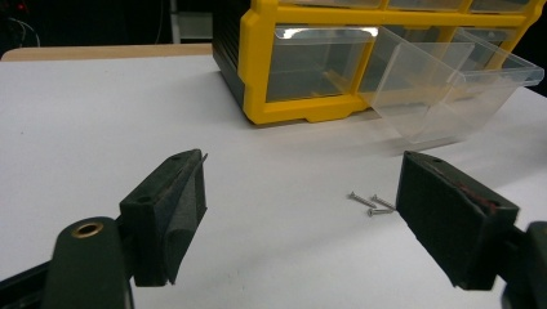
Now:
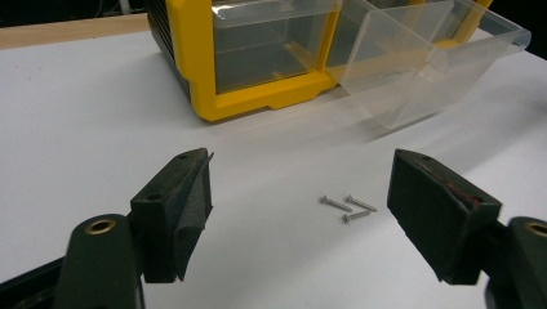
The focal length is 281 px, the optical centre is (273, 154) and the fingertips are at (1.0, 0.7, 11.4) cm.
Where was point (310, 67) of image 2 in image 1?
[344, 90]
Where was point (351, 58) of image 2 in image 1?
[382, 82]
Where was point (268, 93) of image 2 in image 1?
[308, 106]
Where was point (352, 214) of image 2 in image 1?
[377, 209]
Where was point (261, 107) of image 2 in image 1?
[299, 118]
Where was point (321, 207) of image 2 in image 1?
[349, 202]
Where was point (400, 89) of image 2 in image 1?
[424, 114]
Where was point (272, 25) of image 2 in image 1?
[314, 56]
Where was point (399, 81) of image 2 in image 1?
[424, 111]
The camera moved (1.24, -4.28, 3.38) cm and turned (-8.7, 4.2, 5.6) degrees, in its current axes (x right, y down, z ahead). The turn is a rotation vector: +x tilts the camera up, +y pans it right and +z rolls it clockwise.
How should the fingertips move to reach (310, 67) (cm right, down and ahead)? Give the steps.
In image 1: (344, 90)
Lens distortion: small
Corrected for the turn = (344, 90) rotated by (8.7, -4.2, -5.6) degrees = (316, 39)
Shift in y = 39 - 67 = -28 px
Pixels from centre = 39 - 154 = -115 px
Depth = (focal length * move down - pixels from centre * move ahead) / shift = (281 * (-4.28) - (-115) * 3.38) / (-28) = (-1202.68 - (-388.7)) / (-28) = -813.98 / (-28) = 29.1 cm
Right of the camera = (x - centre x) * depth / focal length = (310 - 273) * 29.1 / 281 = 3.8 cm
Down from the camera = (y - centre y) * depth / focal length = (67 - 154) * 29.1 / 281 = -9.0 cm
Offset = (right, down, depth) - fingertips = (3.8, -9.0, 29.1) - (1.0, 0.7, 11.4) = (2.8, -9.7, 17.7) cm
If I closed now, would that point be between the fingertips? no
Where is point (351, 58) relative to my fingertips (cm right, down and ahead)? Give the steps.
In image 1: (382, 82)
Lens distortion: small
Corrected for the turn = (382, 82) rotated by (8.7, -4.2, -5.6) degrees = (354, 27)
Shift in y = 27 - 58 = -31 px
Pixels from centre = 27 - 154 = -127 px
Depth = (focal length * move down - pixels from centre * move ahead) / shift = (281 * (-4.28) - (-127) * 3.38) / (-31) = (-1202.68 - (-429.26)) / (-31) = -773.42 / (-31) = 24.9 cm
Right of the camera = (x - centre x) * depth / focal length = (351 - 273) * 24.9 / 281 = 6.9 cm
Down from the camera = (y - centre y) * depth / focal length = (58 - 154) * 24.9 / 281 = -8.5 cm
Offset = (right, down, depth) - fingertips = (6.9, -8.5, 24.9) - (1.0, 0.7, 11.4) = (5.9, -9.2, 13.5) cm
If I closed now, would that point be between the fingertips? no
